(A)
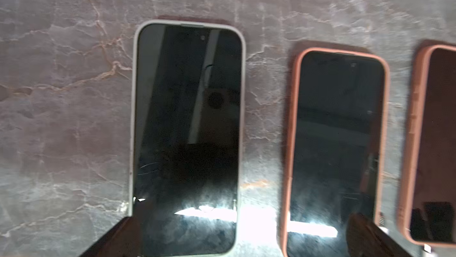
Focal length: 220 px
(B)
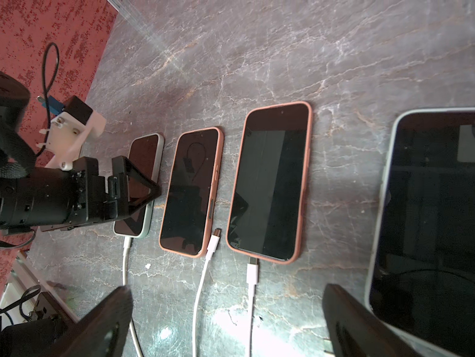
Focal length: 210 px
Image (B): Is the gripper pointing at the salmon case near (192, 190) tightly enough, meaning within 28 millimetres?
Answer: No.
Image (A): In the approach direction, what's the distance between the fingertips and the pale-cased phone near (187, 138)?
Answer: 61 millimetres.
